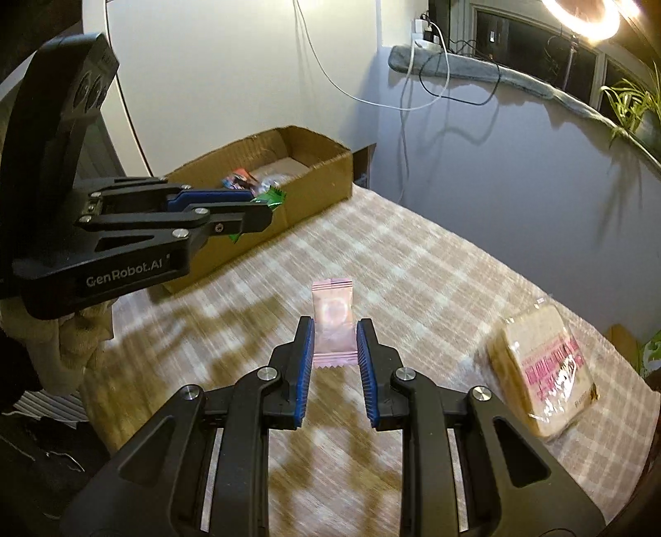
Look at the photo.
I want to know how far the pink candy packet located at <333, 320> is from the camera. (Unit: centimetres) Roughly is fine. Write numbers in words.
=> Thirteen centimetres.
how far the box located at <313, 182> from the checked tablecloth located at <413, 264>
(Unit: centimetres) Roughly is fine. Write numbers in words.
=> Thirteen centimetres.
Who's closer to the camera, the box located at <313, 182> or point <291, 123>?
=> The box located at <313, 182>.
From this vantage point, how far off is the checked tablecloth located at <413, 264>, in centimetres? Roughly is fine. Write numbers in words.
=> Twenty-four centimetres.
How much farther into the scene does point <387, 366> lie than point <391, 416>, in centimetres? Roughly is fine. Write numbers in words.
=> Two centimetres.
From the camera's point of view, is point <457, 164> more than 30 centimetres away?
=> Yes.
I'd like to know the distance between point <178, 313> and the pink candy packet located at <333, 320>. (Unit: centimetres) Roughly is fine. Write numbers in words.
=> Eighteen centimetres.
